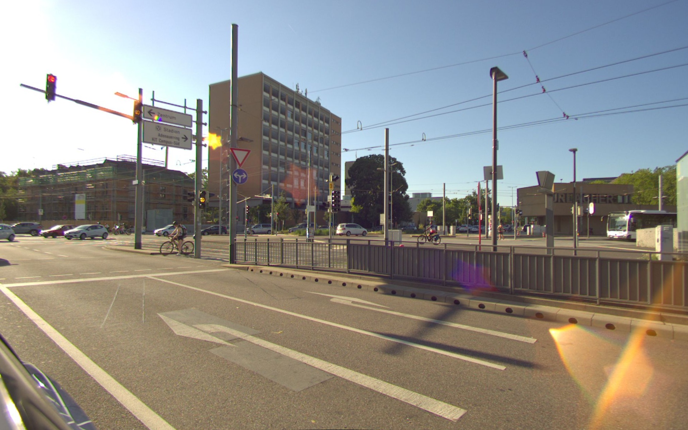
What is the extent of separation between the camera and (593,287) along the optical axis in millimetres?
6327

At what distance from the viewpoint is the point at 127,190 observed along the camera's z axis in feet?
229

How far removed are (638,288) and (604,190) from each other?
193 ft

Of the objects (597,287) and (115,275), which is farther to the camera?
(115,275)

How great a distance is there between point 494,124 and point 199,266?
10660 millimetres

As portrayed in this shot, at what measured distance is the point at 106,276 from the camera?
32.3 ft

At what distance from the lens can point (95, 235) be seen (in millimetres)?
36676

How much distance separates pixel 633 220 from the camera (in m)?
34.4

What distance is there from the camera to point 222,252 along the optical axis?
20615mm

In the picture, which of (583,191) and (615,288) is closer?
(615,288)

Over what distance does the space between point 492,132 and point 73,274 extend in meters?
11.6

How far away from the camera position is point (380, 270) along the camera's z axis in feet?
30.0

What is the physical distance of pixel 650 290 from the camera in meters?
5.82

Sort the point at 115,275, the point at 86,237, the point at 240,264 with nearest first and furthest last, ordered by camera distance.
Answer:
the point at 115,275 < the point at 240,264 < the point at 86,237

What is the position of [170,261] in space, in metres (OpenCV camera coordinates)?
(-6.87, 1.89, 14.60)

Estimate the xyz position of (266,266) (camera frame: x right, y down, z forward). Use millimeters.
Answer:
(-2430, 1736, 12048)

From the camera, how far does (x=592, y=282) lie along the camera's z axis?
6.27 meters

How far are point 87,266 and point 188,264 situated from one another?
314cm

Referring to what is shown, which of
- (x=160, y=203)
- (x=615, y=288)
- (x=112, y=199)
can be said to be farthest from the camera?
(x=160, y=203)

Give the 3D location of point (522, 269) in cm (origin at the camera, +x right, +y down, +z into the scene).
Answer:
(361, 106, 703)

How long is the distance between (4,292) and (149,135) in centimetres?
862

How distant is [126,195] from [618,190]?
85685 millimetres

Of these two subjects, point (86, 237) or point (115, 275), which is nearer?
point (115, 275)
